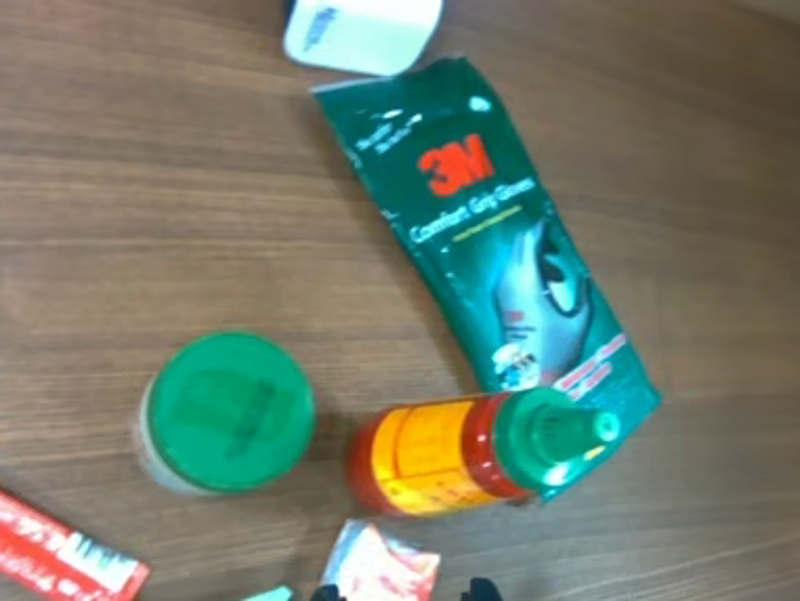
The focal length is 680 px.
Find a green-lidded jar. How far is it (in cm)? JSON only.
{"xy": [225, 423], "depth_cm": 27.8}
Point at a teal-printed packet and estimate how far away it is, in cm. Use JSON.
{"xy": [427, 135], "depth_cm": 43.5}
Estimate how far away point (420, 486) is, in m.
0.32
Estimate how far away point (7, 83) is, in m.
0.34
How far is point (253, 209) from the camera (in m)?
0.39
